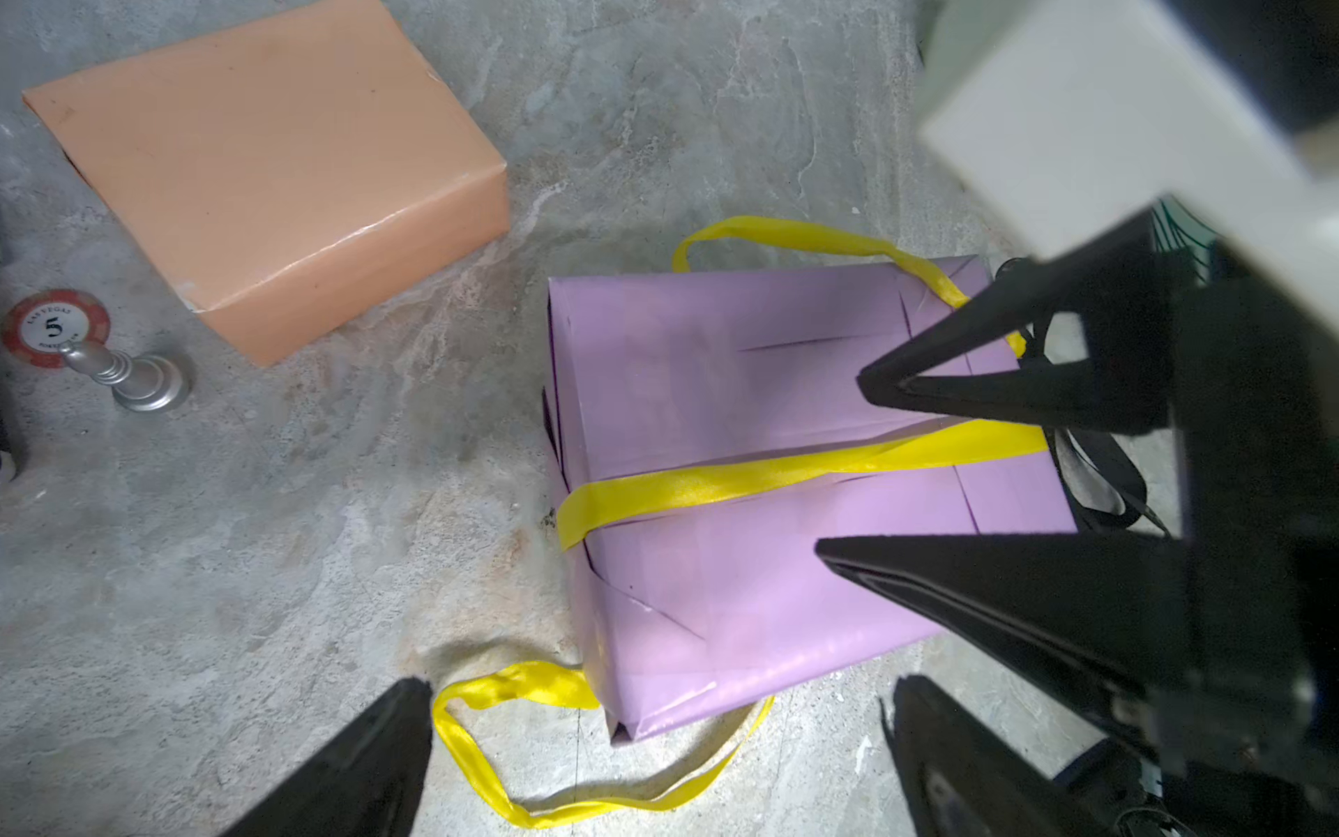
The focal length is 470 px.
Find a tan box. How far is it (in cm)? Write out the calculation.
Position in the image: (269, 167)
Endpoints: (144, 253), (415, 47)
Size in pixels = √((415 - 144)² + (253 - 47)²) = 340 px
True size ≈ 16.9 cm
Distance = focal length · true size / size in pixels = 470 · 16.9 / 340 = 23.4 cm
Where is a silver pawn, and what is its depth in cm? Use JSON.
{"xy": [139, 376], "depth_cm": 22.8}
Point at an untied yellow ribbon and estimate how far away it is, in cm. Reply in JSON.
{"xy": [724, 486], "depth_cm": 18.0}
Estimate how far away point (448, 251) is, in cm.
29.4
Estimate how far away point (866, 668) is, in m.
0.324
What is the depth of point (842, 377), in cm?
21.1
